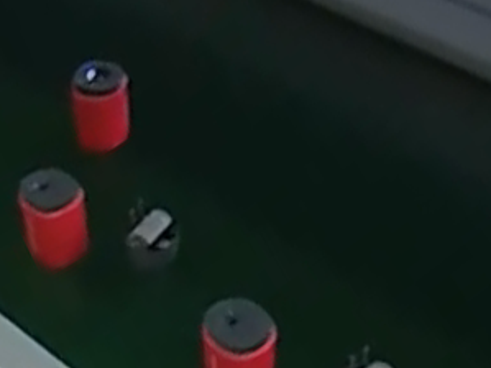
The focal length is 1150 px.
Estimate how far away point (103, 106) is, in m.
0.607
